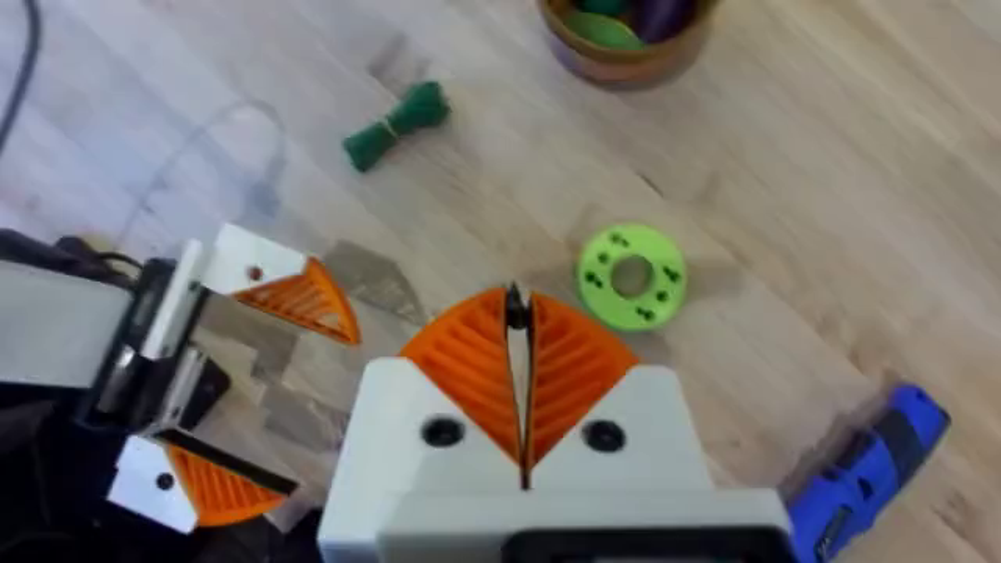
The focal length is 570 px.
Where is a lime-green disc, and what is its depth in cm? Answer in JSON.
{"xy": [631, 265], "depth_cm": 49.4}
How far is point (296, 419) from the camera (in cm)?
51.9
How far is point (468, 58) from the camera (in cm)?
49.2
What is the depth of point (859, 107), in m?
0.48
